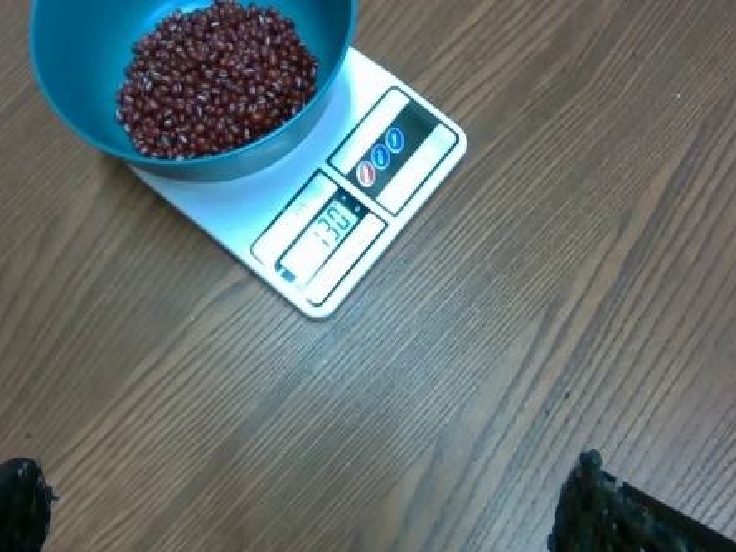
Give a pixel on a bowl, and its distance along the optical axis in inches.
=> x=68, y=75, 11 inches
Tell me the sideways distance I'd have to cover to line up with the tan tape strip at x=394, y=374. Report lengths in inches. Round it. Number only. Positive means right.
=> not in this picture
